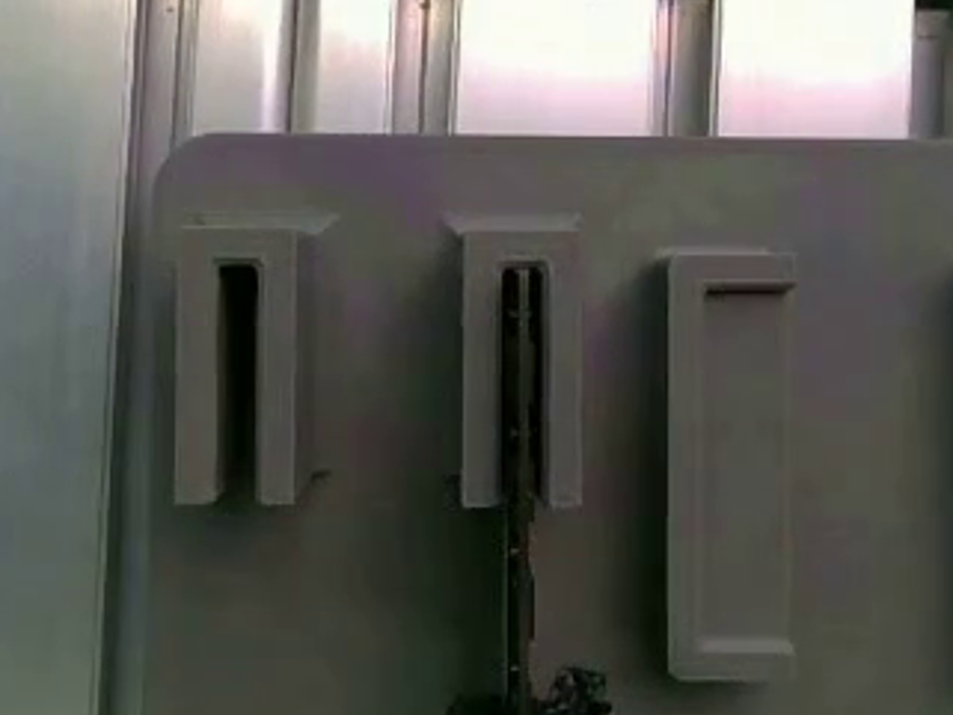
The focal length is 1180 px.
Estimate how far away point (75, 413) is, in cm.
17.6
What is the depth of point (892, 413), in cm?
17.2
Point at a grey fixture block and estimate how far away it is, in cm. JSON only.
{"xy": [241, 307], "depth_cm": 15.6}
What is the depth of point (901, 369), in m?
0.172
